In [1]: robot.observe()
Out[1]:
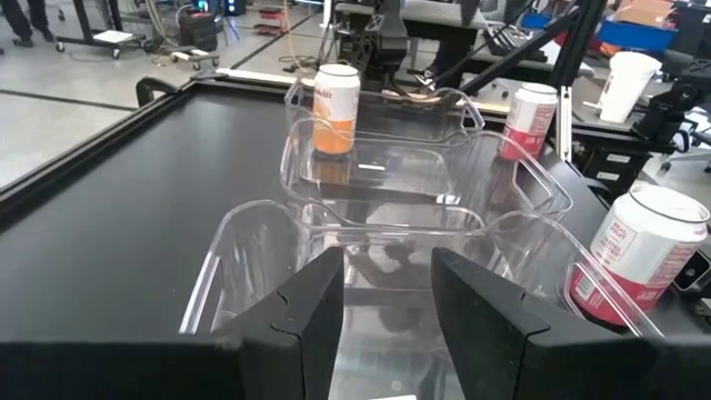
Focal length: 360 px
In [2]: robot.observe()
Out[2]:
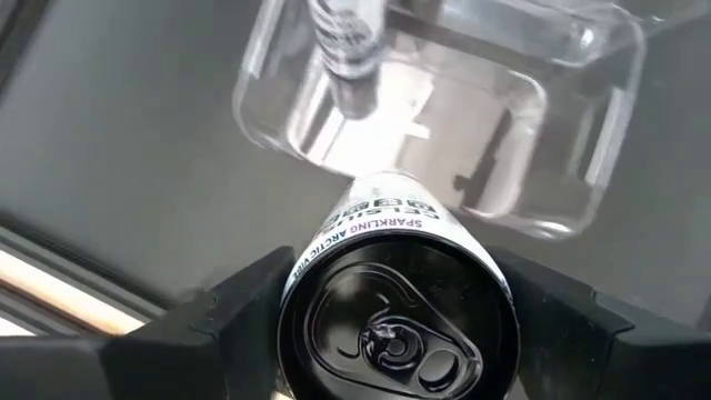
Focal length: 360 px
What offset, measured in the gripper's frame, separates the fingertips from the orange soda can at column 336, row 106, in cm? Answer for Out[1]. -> left by 4.4, up by 1.2, forward by 42.8
